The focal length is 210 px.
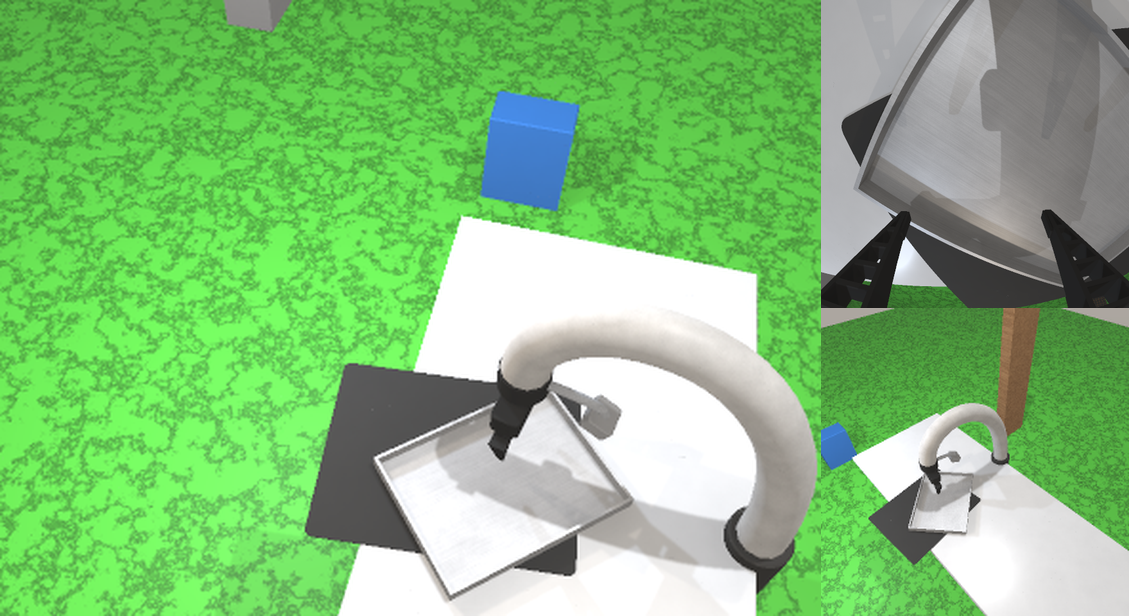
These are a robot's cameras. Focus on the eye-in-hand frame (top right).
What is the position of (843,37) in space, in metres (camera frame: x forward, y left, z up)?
(0.129, 0.112, 0.097)

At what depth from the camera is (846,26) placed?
125mm

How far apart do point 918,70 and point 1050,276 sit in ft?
0.884

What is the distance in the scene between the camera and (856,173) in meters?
0.184

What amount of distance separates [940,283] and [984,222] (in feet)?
0.495

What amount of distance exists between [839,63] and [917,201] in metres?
0.145

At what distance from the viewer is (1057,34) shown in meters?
0.120

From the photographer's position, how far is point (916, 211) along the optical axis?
0.188 metres

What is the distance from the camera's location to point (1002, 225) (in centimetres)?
19.4

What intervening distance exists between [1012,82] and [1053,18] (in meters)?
0.057

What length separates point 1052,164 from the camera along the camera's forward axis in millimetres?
163

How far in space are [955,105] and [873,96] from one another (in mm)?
71

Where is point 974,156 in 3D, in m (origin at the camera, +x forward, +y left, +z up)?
(0.164, 0.000, -0.002)

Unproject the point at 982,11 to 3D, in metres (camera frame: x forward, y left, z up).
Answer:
(0.118, -0.004, 0.097)

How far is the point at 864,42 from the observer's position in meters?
0.132

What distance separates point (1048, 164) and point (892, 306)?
2.671 metres

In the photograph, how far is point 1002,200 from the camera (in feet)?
0.591

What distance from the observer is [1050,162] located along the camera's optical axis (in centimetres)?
16.2
